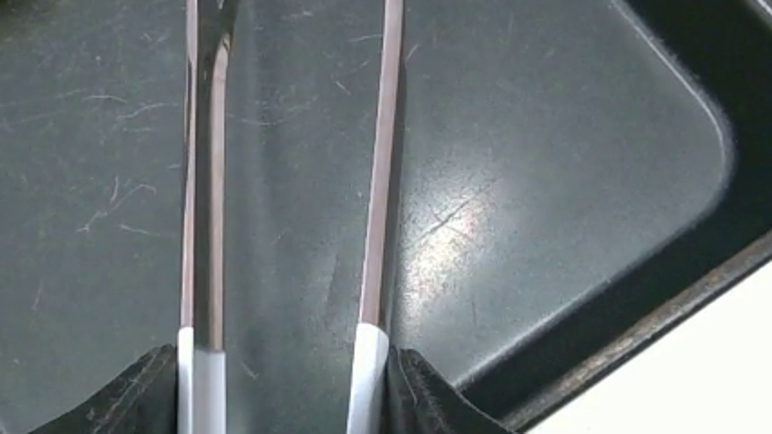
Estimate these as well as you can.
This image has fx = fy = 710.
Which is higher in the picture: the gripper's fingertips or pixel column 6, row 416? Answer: the gripper's fingertips
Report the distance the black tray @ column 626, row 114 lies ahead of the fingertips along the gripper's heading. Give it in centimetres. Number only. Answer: 7
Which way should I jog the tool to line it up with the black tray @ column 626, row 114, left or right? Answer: right
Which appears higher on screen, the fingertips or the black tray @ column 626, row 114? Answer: the black tray @ column 626, row 114
